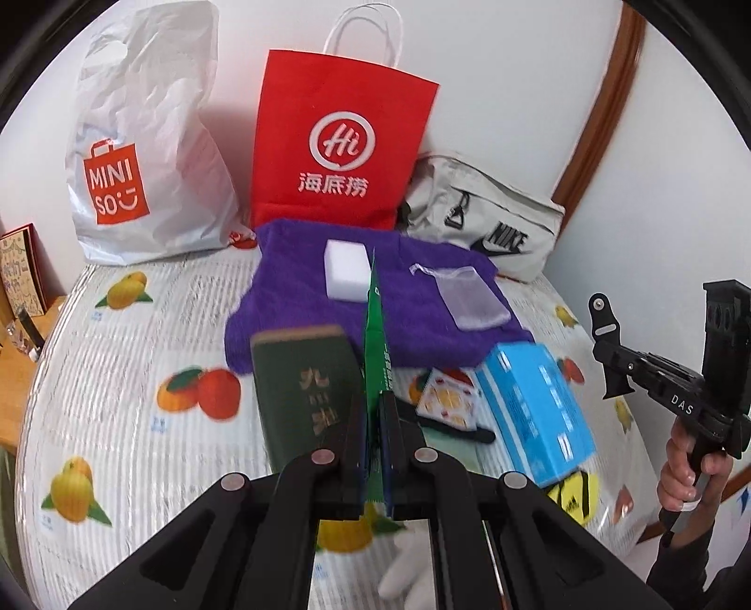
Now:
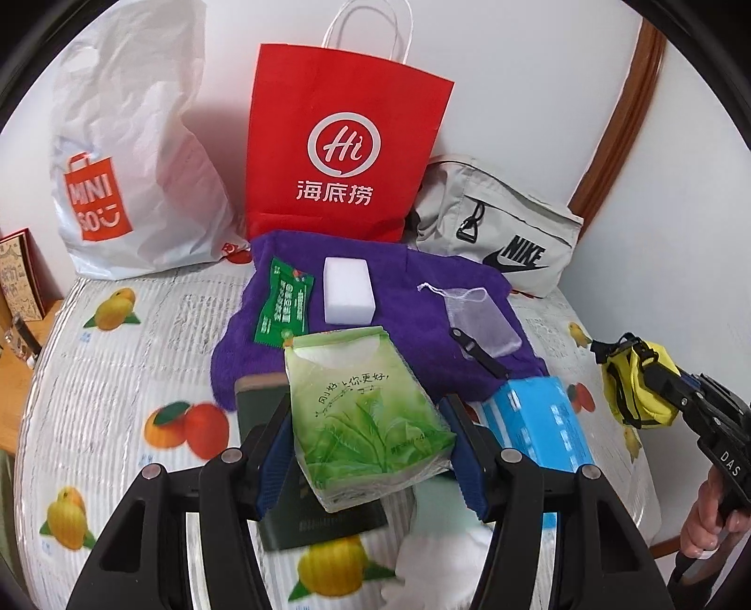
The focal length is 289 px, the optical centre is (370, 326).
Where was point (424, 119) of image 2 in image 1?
[413, 117]
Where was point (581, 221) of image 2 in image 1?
[562, 210]
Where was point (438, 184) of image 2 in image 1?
[426, 177]
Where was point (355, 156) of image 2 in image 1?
[351, 151]
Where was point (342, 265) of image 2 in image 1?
[342, 247]
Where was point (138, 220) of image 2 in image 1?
[156, 203]
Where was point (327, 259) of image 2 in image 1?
[329, 241]
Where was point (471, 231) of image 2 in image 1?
[457, 219]
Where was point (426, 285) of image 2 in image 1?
[418, 266]
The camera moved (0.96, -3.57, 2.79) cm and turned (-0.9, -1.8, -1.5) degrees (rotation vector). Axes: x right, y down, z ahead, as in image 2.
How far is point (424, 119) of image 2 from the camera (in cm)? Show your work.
In image 1: (413, 117)
Lens distortion: too large to triangulate
Depth ≈ 27.7 cm
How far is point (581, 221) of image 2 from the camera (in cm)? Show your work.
In image 1: (562, 210)
Lens distortion: too large to triangulate
Depth ≈ 42.6 cm
